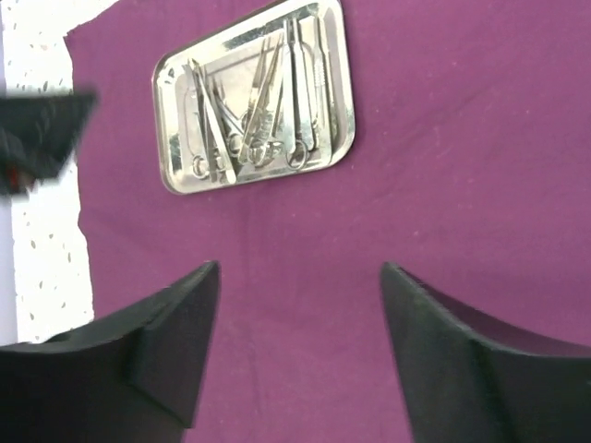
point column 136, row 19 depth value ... 18.1 inches.
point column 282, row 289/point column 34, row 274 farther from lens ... Point column 34, row 274.
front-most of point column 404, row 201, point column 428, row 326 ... Point column 428, row 326.
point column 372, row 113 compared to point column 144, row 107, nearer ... Point column 372, row 113.
